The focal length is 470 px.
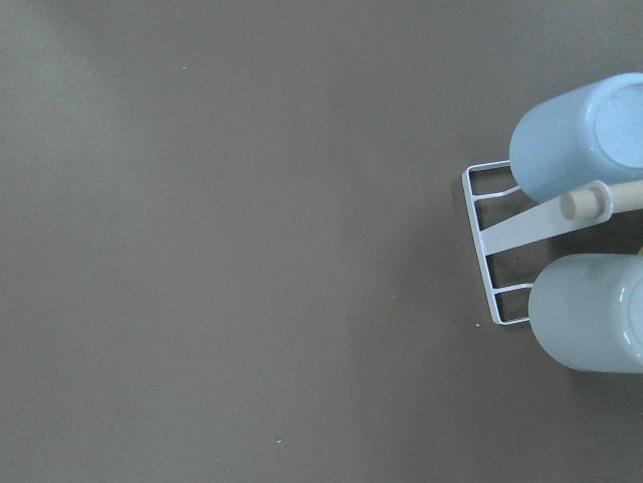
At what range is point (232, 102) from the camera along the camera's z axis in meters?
0.41

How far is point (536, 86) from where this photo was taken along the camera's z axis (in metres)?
0.41

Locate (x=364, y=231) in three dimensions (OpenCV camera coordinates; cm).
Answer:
(3.6, -1.0, 39.4)

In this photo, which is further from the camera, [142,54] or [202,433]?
[142,54]

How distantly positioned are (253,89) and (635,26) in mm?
349

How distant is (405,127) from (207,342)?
24.7cm

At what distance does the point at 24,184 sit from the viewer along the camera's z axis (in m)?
0.40

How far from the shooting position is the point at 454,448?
0.37 meters

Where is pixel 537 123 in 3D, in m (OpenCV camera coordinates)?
(0.132, -0.074, 0.286)

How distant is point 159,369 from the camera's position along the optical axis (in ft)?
1.25

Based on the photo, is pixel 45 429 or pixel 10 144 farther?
pixel 10 144

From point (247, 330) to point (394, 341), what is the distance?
0.395ft

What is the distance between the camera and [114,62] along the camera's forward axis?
0.42 m

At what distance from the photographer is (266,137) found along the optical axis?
0.41m

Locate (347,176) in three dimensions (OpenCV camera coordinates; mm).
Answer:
(21, -58, 400)

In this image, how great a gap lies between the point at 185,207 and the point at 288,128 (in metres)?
0.11

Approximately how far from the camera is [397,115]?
408 millimetres

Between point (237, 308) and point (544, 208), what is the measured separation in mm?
241

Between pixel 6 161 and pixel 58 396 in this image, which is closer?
pixel 58 396

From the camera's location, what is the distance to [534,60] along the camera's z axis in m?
0.41

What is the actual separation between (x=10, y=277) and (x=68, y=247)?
5.4cm
